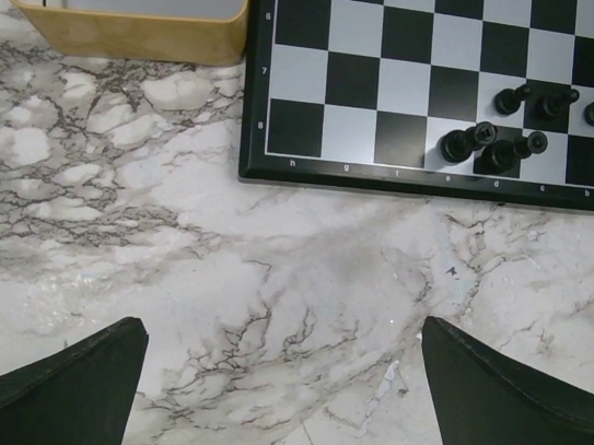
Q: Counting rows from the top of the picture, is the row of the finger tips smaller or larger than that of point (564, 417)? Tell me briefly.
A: The row number is smaller for the finger tips.
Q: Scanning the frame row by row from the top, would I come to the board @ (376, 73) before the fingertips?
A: Yes.
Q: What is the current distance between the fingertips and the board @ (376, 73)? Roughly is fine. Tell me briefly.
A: 0.19 m.
